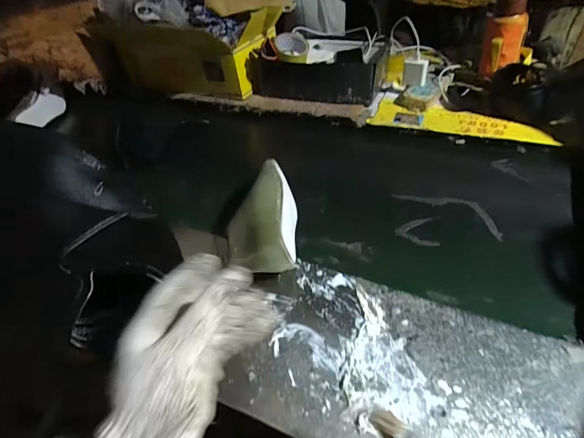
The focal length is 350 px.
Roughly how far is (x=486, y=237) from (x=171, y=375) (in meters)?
0.521

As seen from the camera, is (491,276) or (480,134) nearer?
(491,276)

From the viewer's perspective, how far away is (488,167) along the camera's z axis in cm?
70.2

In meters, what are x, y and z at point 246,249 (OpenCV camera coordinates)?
(-0.062, 0.042, 0.477)

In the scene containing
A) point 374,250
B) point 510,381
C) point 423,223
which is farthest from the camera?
point 374,250

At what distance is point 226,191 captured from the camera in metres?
0.715

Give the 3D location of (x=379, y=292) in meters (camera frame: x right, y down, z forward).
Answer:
(0.120, 0.101, 0.474)

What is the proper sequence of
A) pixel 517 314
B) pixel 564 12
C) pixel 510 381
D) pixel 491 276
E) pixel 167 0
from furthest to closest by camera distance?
pixel 564 12 > pixel 167 0 > pixel 491 276 > pixel 517 314 > pixel 510 381

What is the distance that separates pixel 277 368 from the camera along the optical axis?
1.316 ft

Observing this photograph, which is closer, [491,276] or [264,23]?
[491,276]

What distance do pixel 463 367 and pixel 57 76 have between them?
115.8cm

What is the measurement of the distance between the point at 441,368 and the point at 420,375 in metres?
0.026

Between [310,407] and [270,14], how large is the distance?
2.944 ft

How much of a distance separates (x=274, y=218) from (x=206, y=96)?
64.4 cm

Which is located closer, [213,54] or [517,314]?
[517,314]

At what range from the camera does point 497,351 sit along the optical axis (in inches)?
15.74

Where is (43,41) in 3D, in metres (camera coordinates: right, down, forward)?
(-0.643, -0.460, 0.912)

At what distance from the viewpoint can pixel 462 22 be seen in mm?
2190

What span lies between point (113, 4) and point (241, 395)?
3.240ft

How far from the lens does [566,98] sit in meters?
0.715

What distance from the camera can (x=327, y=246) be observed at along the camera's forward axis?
0.579 metres

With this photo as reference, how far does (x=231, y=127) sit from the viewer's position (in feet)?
2.901

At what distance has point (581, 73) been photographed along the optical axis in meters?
0.679
